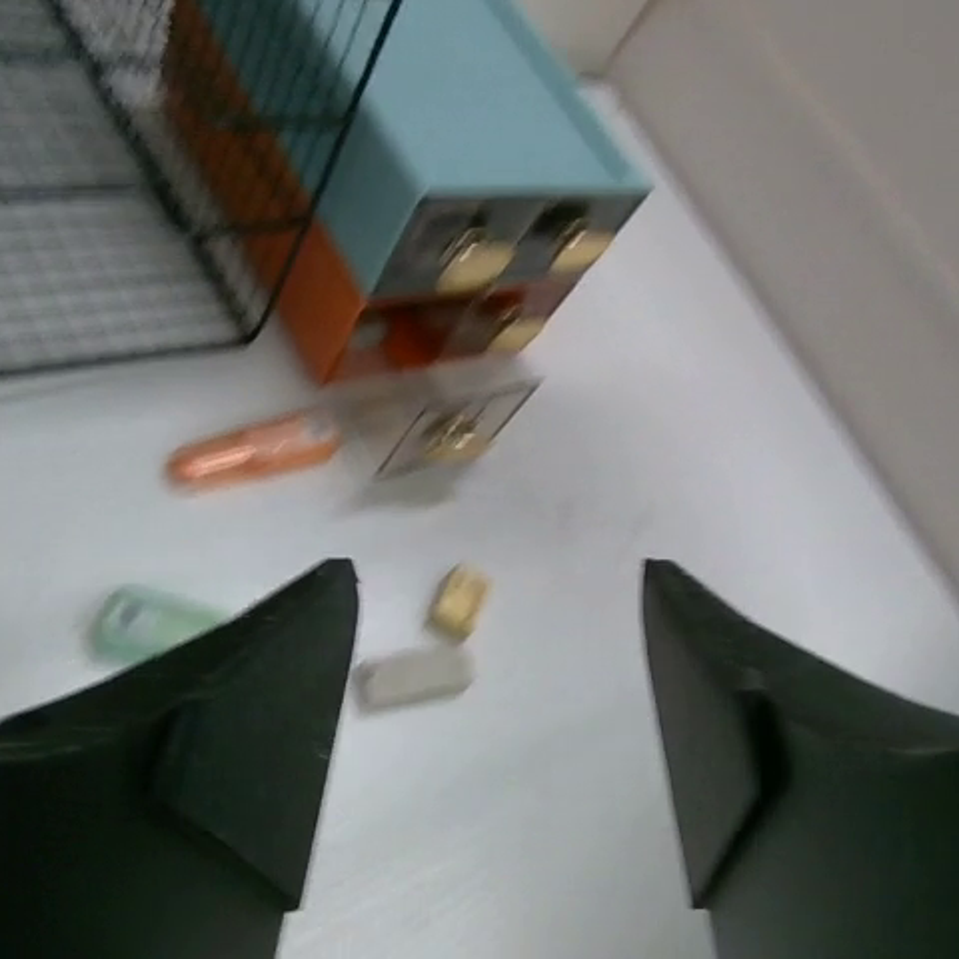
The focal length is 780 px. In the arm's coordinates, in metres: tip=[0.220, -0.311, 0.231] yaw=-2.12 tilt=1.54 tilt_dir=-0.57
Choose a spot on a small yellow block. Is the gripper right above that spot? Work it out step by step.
Small yellow block: pixel (464, 590)
Where the gripper would land: (235, 830)
Offset right in the picture ≈ 0.087 m
Offset up in the picture ≈ 0.124 m
Picture right, in the arm's axes = (cos(yaw), sin(yaw)) = (cos(-2.12), sin(-2.12)) = (-0.522, -0.853)
Picture up, in the arm's axes = (-sin(yaw), cos(yaw)) = (0.853, -0.522)
Move = offset right * picture right + offset up * picture up = 0.087 * (-0.522, -0.853) + 0.124 * (0.853, -0.522) = (0.060, -0.139) m
Target = tip + move = (0.220, -0.311) + (0.060, -0.139) = (0.280, -0.450) m
Length of the move = sqrt(0.060^2 + (-0.139)^2) = 0.151 m
Lined up (within 0.02 m)? 0.151 >= 0.02, so no
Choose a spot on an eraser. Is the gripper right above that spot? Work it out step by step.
Eraser: pixel (410, 678)
Where the gripper would land: (235, 830)
Offset right in the picture ≈ 0.065 m
Offset up in the picture ≈ 0.074 m
Picture right, in the arm's axes = (cos(yaw), sin(yaw)) = (cos(-2.12), sin(-2.12)) = (-0.522, -0.853)
Picture up, in the arm's axes = (-sin(yaw), cos(yaw)) = (0.853, -0.522)
Move = offset right * picture right + offset up * picture up = 0.065 * (-0.522, -0.853) + 0.074 * (0.853, -0.522) = (0.029, -0.094) m
Target = tip + move = (0.220, -0.311) + (0.029, -0.094) = (0.249, -0.405) m
Length of the move = sqrt(0.029^2 + (-0.094)^2) = 0.098 m
Lined up (within 0.02 m)? 0.098 >= 0.02, so no
